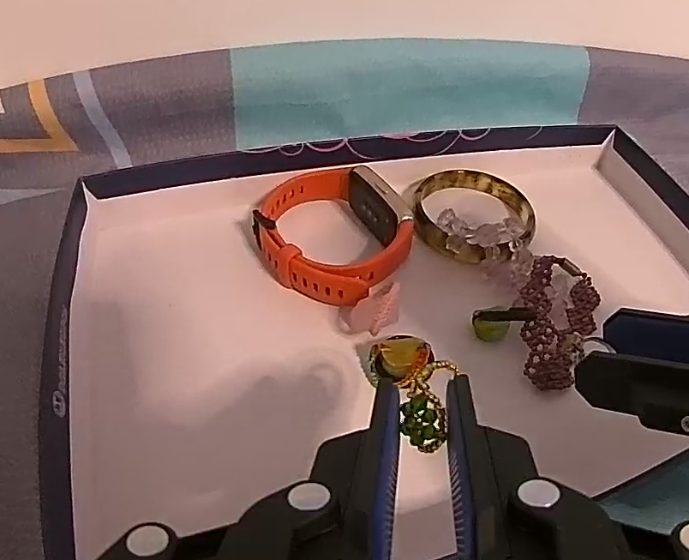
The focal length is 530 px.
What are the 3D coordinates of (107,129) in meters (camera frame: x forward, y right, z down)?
(0.279, -0.142, -0.085)

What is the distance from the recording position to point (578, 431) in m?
0.176

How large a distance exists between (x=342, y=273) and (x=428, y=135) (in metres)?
0.096

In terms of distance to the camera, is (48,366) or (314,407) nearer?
(48,366)

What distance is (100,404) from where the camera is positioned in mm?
176

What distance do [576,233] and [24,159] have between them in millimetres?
320

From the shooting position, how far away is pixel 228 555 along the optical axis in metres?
0.069

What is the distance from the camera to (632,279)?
0.231 m

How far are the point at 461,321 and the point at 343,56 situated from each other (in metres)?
0.181

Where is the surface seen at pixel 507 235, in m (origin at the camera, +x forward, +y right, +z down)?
(0.224, 0.072, -0.020)

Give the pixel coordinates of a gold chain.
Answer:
(421, 423)

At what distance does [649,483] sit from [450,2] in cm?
29.4

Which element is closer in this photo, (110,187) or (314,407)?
(314,407)

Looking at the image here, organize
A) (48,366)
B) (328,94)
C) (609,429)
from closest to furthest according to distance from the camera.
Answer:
(48,366)
(609,429)
(328,94)

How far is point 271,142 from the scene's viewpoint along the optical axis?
1.028ft

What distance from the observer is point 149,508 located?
0.152 metres

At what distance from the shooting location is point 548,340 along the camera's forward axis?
19.2cm

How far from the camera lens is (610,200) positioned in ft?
0.901
